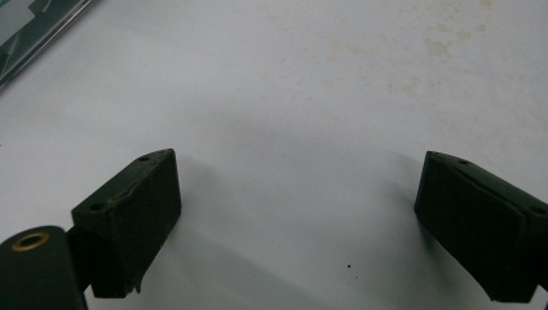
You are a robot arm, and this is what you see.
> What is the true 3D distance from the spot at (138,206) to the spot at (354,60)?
It comes to 0.149 metres.
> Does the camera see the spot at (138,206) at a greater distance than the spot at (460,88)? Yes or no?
No.
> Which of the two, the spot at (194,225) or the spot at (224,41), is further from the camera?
I'd go with the spot at (224,41).
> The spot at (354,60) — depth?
Close to 0.173 metres.
